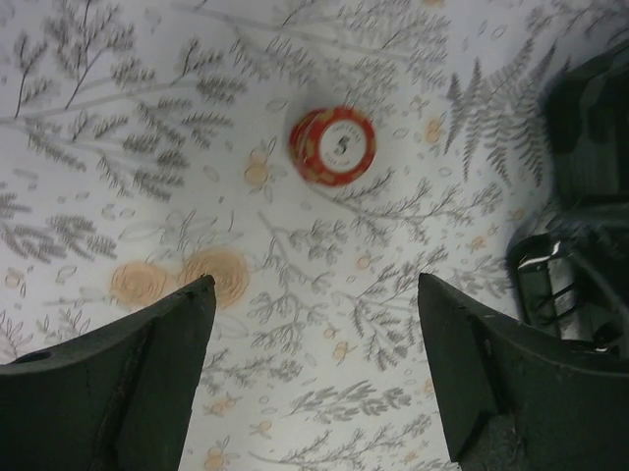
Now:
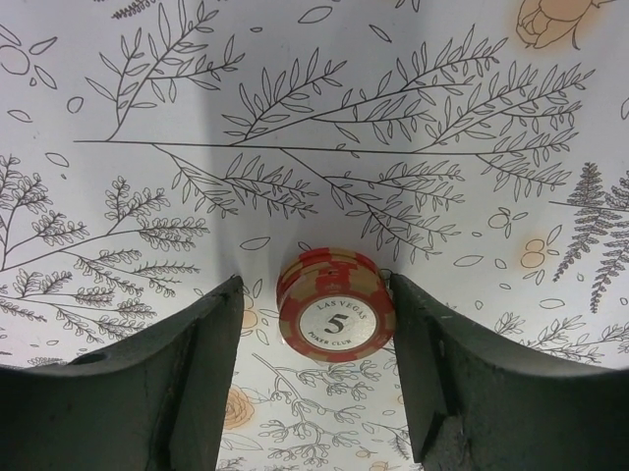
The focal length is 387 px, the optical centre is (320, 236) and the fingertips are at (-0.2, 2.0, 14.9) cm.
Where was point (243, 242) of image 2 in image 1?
[269, 103]
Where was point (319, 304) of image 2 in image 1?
[333, 127]
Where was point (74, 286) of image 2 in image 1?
[126, 132]
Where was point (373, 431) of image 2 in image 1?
[339, 302]
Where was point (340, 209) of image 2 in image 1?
[332, 84]
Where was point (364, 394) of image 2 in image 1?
[335, 258]
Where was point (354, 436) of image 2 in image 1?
[324, 309]
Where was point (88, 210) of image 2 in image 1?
[162, 61]
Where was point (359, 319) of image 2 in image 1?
[355, 142]
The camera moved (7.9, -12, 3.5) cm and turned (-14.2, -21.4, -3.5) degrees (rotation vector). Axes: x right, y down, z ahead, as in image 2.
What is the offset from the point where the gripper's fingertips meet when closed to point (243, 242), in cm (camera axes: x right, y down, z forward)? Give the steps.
In image 1: (269, 103)
Lens distortion: small
With the camera's turn undone = (269, 103) rotated by (14.2, 21.4, 3.5) degrees = (432, -22)
Disparity in y = -22 − 242 = -264 px
Pixels from centre = -22 − 236 = -258 px
Depth = (focal length × move down − pixels from centre × move ahead) ÷ disparity = (387 × (-12) − (-258) × 3.5) ÷ (-264) = (-4644 − (-903)) ÷ (-264) = -3741 ÷ (-264) = 14.2 cm
Right of the camera = (x − centre x) × depth ÷ focal length = (243 − 320) × 14.2 ÷ 387 = -2.8 cm
Down from the camera = (y − centre y) × depth ÷ focal length = (242 − 236) × 14.2 ÷ 387 = 0.2 cm
Offset = (right, down, depth) − fingertips = (-2.8, 0.2, 14.2) − (-0.2, 2.0, 14.9) = (-2.6, -1.8, -0.7) cm
If I closed now, would that point be between the fingertips? maybe
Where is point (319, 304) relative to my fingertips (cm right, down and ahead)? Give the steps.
In image 1: (333, 127)
Lens distortion: small
With the camera's turn undone = (333, 127) rotated by (14.2, 21.4, 3.5) degrees = (511, 1)
Disparity in y = 1 − 304 = -303 px
Pixels from centre = 1 − 236 = -235 px
Depth = (focal length × move down − pixels from centre × move ahead) ÷ disparity = (387 × (-12) − (-235) × 3.5) ÷ (-303) = (-4644 − (-822.5)) ÷ (-303) = -3821.5 ÷ (-303) = 12.6 cm
Right of the camera = (x − centre x) × depth ÷ focal length = (319 − 320) × 12.6 ÷ 387 = 0.0 cm
Down from the camera = (y − centre y) × depth ÷ focal length = (304 − 236) × 12.6 ÷ 387 = 2.2 cm
Offset = (right, down, depth) − fingertips = (0.0, 2.2, 12.6) − (-0.2, 2.0, 14.9) = (0.2, 0.2, -2.3) cm
If I closed now, would that point be between the fingertips? maybe
